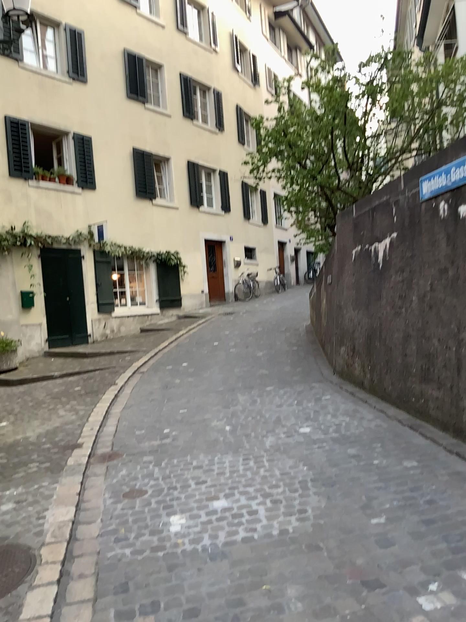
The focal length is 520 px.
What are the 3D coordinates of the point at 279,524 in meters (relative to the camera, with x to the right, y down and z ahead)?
(0.26, 1.23, 2.95)

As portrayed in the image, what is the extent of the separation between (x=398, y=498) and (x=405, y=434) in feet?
3.86

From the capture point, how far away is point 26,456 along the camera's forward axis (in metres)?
4.45

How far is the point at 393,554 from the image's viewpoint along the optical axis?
8.34ft

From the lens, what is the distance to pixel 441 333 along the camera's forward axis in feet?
14.2

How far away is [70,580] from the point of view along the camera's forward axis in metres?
2.59

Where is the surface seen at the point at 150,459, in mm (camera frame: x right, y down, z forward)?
(-685, 1230, 4250)

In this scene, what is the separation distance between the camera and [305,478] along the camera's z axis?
356cm

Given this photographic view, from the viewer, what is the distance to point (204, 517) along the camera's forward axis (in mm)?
3129

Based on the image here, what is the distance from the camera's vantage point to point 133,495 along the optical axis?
356 cm

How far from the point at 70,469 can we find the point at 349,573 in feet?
8.32

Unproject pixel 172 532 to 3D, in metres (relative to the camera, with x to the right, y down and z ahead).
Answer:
(-0.36, 1.29, 2.99)

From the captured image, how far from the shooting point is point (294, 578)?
242cm

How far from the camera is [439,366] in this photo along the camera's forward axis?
433cm
